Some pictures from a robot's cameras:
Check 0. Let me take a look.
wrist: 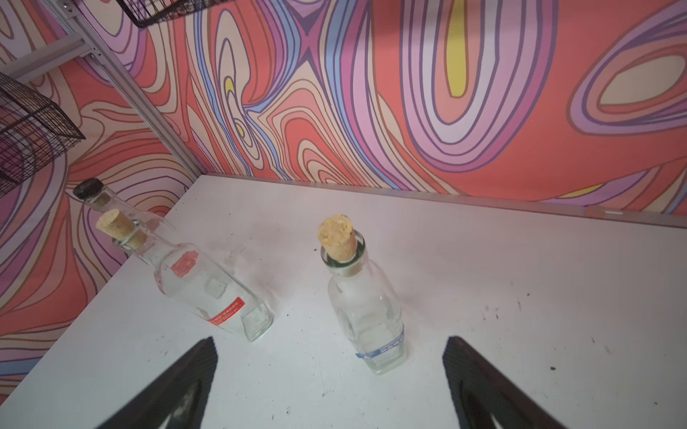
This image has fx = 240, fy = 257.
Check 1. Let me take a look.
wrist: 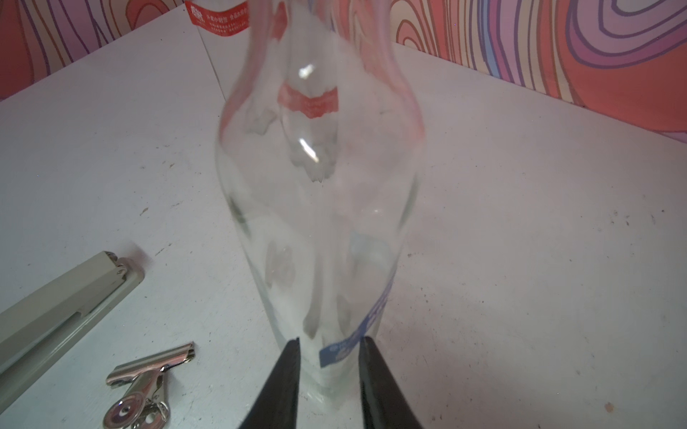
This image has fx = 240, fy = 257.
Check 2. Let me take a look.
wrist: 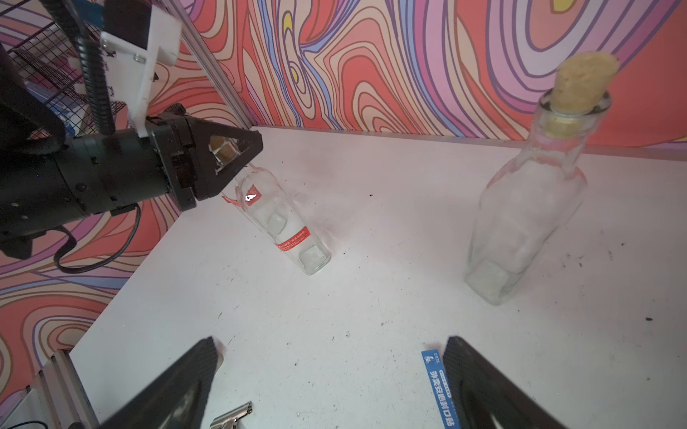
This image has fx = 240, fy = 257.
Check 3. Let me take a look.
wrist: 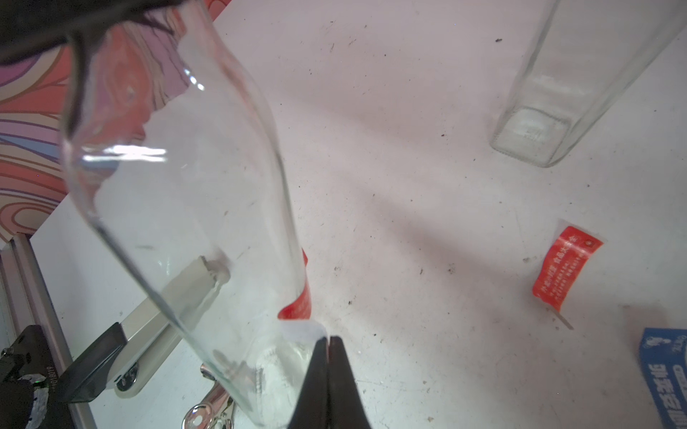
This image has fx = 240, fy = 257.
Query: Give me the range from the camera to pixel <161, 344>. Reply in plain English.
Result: From where the picture was taken, pixel <161, 344> is about 9.6 inches away.
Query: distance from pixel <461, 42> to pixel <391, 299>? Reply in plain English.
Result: As the crow flies, pixel <461, 42> to pixel <391, 299> is 11.2 inches.
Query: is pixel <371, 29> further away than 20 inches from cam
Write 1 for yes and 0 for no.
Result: 0
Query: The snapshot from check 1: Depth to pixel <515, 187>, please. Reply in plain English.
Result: Looking through the camera, pixel <515, 187> is about 12.0 inches away.
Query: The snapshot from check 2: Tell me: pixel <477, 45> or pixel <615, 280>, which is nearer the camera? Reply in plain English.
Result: Comparing how far pixel <477, 45> and pixel <615, 280> are from the camera, the nearer is pixel <615, 280>.
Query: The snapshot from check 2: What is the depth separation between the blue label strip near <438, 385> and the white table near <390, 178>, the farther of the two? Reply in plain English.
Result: The range offset of the white table near <390, 178> beyond the blue label strip near <438, 385> is 7.8 inches.
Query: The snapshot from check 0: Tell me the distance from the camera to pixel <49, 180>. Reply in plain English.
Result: The distance from the camera to pixel <49, 180> is 20.7 inches.
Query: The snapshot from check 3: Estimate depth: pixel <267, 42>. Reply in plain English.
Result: The depth of pixel <267, 42> is 15.9 inches.
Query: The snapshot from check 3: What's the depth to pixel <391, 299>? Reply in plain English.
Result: The z-distance from the camera to pixel <391, 299> is 8.1 inches.
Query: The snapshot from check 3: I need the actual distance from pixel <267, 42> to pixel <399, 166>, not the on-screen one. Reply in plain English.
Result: distance from pixel <267, 42> to pixel <399, 166> is roughly 12.8 inches
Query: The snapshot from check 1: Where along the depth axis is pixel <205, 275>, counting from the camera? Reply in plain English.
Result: The camera is separated from pixel <205, 275> by 9.6 inches.
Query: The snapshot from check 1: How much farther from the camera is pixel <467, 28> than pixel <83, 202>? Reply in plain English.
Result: Subtracting the depth of pixel <83, 202> from that of pixel <467, 28> gives 5.2 inches.
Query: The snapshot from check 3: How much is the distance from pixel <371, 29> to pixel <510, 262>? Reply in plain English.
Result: Going straight from pixel <371, 29> to pixel <510, 262> covers 12.9 inches.
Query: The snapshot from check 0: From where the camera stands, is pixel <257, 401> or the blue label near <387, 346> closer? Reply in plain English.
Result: Of pixel <257, 401> and the blue label near <387, 346>, the lower depth value goes to the blue label near <387, 346>.
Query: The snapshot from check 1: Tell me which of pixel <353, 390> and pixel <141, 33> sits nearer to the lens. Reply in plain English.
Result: Comparing pixel <353, 390> with pixel <141, 33>, the nearer to the camera is pixel <353, 390>.
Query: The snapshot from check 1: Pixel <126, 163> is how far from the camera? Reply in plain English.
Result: Judging by eye, pixel <126, 163> is 12.2 inches from the camera.
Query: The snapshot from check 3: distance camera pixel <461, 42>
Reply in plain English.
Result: Pixel <461, 42> sits 11.1 inches from the camera.
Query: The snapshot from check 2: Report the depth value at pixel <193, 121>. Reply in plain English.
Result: Measured from the camera, pixel <193, 121> is 8.1 inches away.
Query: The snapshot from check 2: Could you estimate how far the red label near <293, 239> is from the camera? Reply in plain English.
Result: The camera is separated from the red label near <293, 239> by 14.0 inches.
